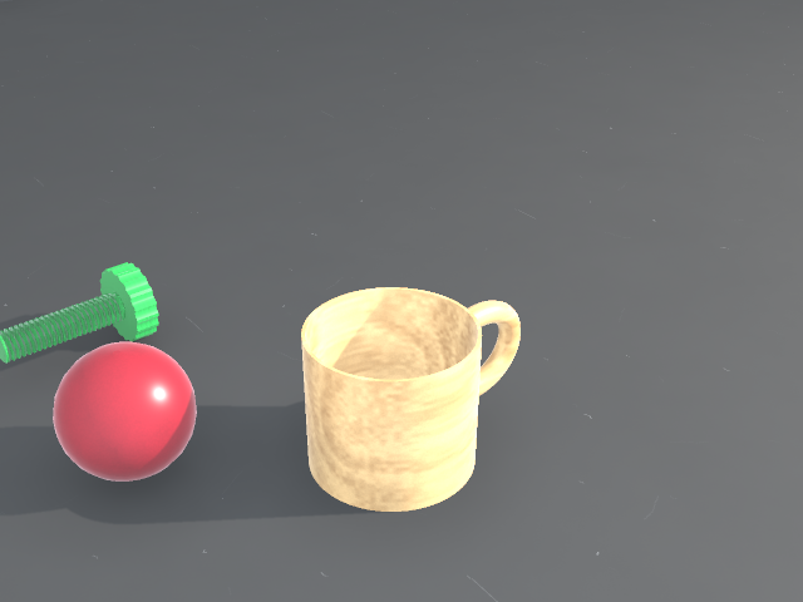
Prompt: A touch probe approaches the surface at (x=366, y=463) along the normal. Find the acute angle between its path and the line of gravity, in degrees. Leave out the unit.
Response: 90

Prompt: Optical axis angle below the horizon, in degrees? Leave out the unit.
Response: 30

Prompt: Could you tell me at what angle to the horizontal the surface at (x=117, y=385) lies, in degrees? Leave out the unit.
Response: 36

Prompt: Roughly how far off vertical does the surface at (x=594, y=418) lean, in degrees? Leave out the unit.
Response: 90

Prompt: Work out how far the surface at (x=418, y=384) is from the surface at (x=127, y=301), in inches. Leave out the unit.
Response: 7

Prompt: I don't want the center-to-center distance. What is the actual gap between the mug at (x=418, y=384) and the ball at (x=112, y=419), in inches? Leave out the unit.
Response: 2

